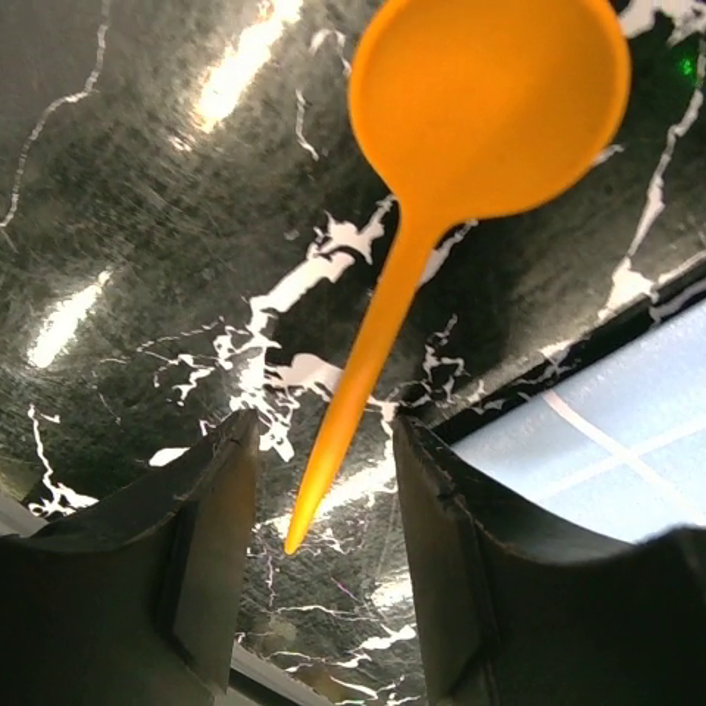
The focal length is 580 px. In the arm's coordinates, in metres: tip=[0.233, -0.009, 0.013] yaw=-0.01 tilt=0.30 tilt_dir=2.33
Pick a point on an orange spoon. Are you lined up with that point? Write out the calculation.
Orange spoon: at (486, 103)
Going straight down, the gripper lands at: (325, 432)
Error right in the image ≈ 0.027 m
Error up in the image ≈ 0.082 m
Image right, in the arm's axes = (cos(yaw), sin(yaw)) = (cos(-0.01), sin(-0.01)) = (1.000, -0.010)
Image up, in the arm's axes = (-sin(yaw), cos(yaw)) = (0.010, 1.000)
Move = error right × image right + error up × image up = 0.027 × (1.000, -0.010) + 0.082 × (0.010, 1.000) = (0.028, 0.082) m
Goal = tip + move = (0.233, -0.009) + (0.028, 0.082) = (0.261, 0.073) m
Distance to move = √(0.028² + 0.082²) = 0.087 m
Lined up (within 0.02 m)? 0.087 ≥ 0.02, so no
